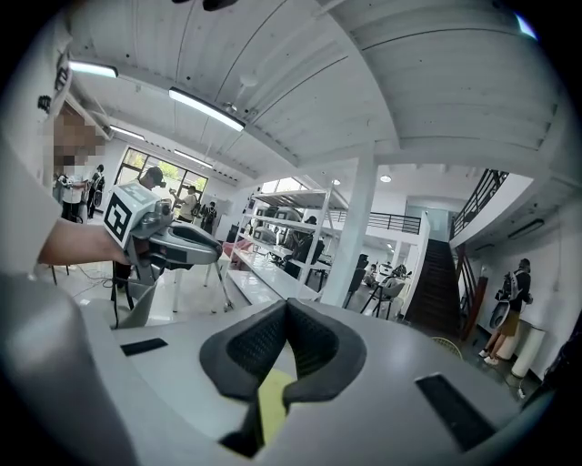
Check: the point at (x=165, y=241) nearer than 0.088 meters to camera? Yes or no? no
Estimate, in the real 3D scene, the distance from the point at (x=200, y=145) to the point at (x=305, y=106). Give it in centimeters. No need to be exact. Approximately 297 centimeters.
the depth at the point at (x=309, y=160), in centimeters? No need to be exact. 251 centimeters or so.
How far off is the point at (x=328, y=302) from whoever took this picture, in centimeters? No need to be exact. I'd say 152 centimeters.
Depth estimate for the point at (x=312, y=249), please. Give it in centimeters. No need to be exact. Looks like 137 centimeters.
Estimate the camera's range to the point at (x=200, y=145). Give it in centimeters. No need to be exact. Close to 284 centimeters.
